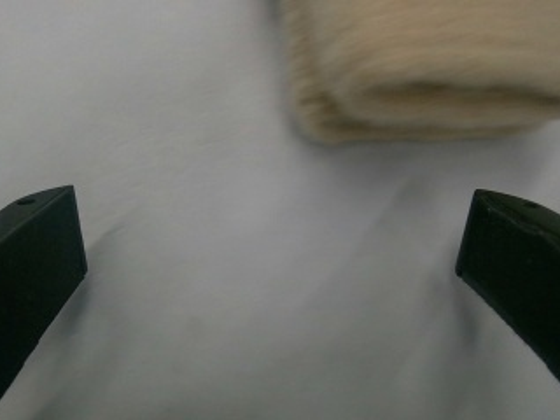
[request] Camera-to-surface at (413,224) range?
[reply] Looks like 4.4 inches.
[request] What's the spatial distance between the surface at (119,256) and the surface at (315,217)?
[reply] Estimated: 2.2 inches.
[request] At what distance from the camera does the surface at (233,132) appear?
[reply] Close to 4.6 inches.
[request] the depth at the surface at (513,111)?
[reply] Maybe 4.0 inches.
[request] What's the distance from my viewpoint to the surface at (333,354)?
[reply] 3.8 inches, roughly.
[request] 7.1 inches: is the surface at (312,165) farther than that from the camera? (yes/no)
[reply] no
